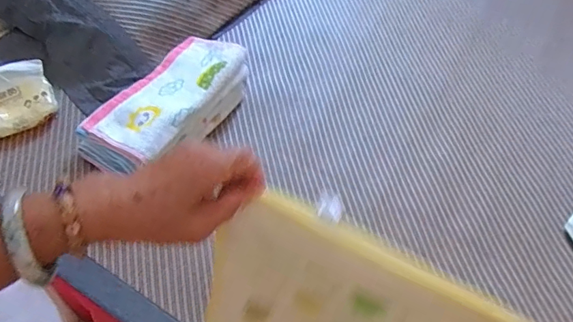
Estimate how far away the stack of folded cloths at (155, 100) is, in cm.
67.8
